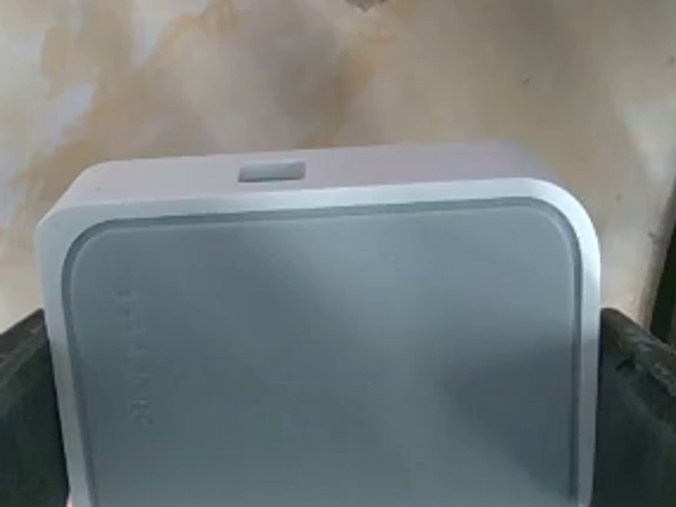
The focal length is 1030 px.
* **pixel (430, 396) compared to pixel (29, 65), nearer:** pixel (430, 396)
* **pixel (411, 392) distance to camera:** 13.0 centimeters
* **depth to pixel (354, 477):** 13.5 centimeters
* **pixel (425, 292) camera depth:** 12.5 centimeters
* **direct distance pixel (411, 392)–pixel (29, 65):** 10.4 centimeters
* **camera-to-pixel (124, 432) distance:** 13.2 centimeters
